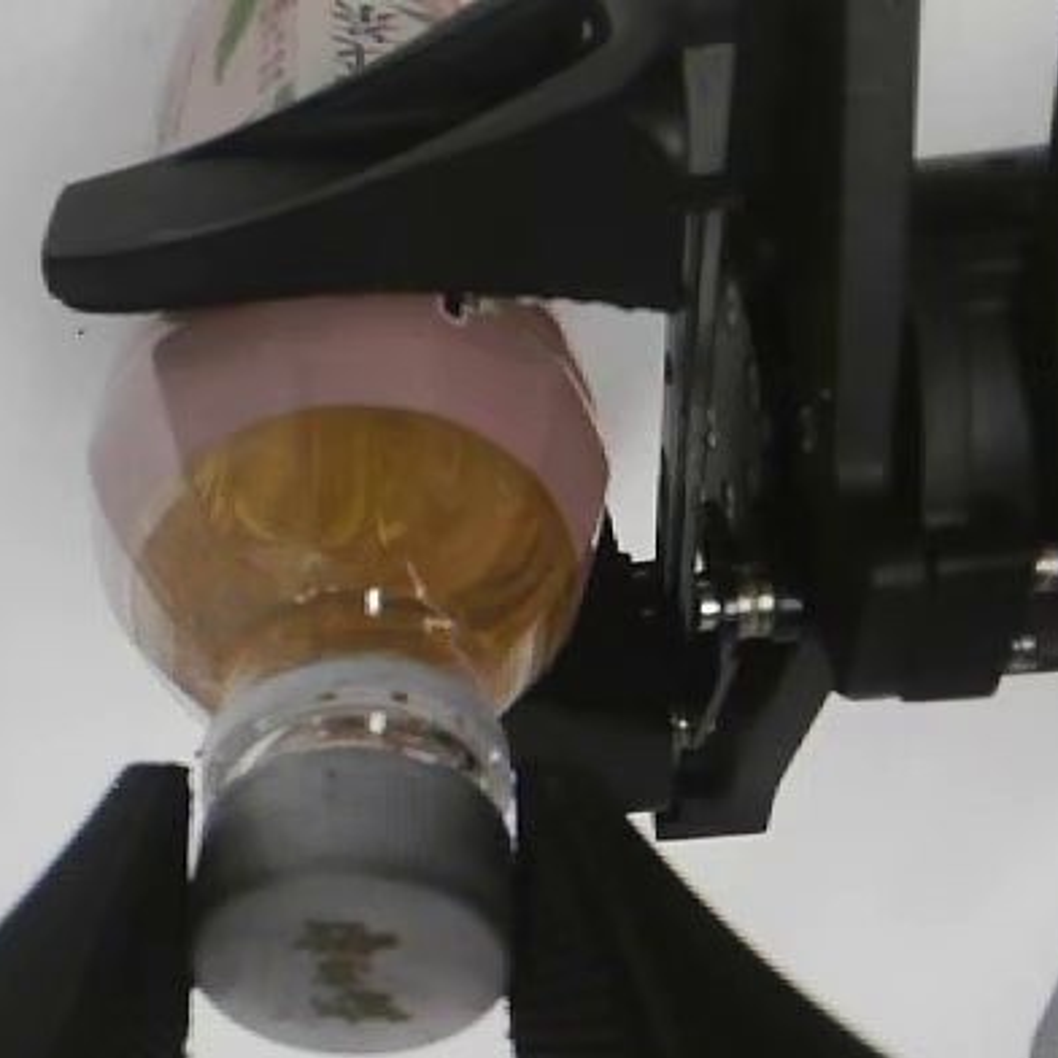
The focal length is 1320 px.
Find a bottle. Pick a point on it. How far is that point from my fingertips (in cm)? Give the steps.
Where the fingertips would meet: pixel (357, 876), depth ≈ 12.1 cm
Bottle: pixel (349, 487), depth ≈ 13.4 cm
Forward = object depth − fingertip depth = 13.4 − 12.1 = 1.3 cm
Right of the fingertips ≈ -0.1 cm
Down from the fingertips ≈ -3.7 cm
Distance = √(forward² + right² + down²) = √(1.3² + (-0.1)² + (-3.7)²) = 3.9 cm
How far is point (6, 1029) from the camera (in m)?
0.078
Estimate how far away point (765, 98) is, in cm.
13.7
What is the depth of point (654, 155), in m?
0.128
